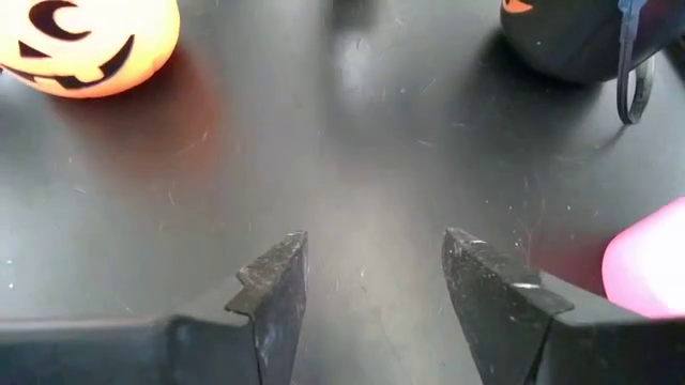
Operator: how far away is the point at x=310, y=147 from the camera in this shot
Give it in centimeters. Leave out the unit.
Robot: 31.0
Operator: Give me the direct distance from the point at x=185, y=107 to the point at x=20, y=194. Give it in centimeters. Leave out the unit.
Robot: 14.3
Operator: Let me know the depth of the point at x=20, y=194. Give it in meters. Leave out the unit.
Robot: 0.273
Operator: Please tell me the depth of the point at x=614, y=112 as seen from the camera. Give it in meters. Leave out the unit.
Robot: 0.353
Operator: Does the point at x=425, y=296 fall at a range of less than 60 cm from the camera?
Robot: yep
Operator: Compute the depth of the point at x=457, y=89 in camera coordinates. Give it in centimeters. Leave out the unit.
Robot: 35.0
